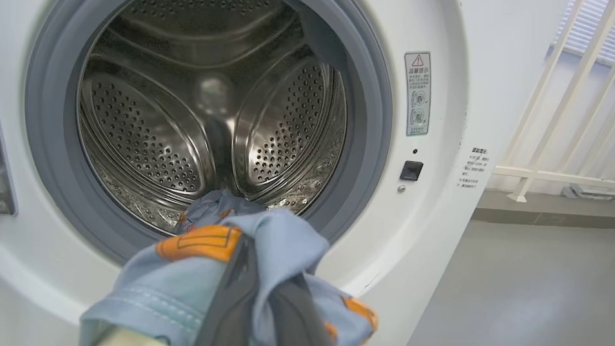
The depth of point (572, 153) is 1345 millimeters.
The front-to-back separation from point (101, 13) back to point (374, 227) is 162 millimeters.
The distance between the camera and the white railing near (588, 86) comes out to 1234 millimeters.
